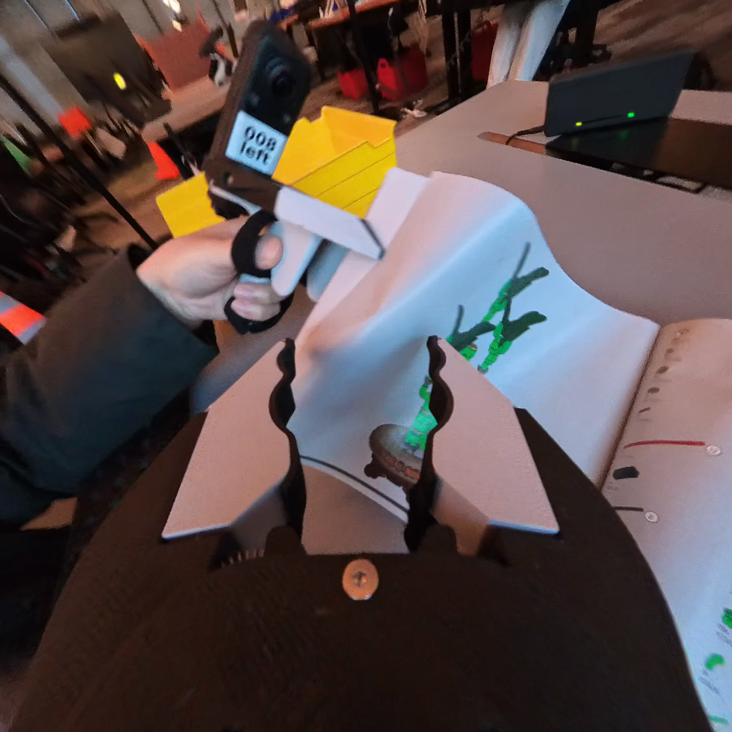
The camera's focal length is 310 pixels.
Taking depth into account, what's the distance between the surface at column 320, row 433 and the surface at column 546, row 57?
about 2998 millimeters
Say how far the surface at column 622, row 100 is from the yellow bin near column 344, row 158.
about 330 millimeters
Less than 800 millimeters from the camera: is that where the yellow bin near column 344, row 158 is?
yes
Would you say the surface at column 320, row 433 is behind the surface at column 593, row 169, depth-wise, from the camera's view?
no
